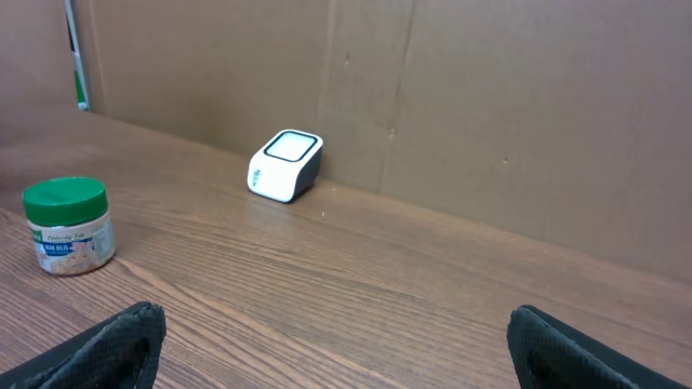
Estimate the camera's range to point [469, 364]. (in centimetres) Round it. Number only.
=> 33
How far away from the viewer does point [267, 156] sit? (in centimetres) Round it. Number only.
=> 58
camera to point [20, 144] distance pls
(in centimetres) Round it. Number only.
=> 65
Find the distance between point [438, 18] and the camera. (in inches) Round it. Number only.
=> 21
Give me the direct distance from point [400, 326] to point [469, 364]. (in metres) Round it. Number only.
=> 0.07
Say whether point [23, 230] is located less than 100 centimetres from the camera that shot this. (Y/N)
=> Y
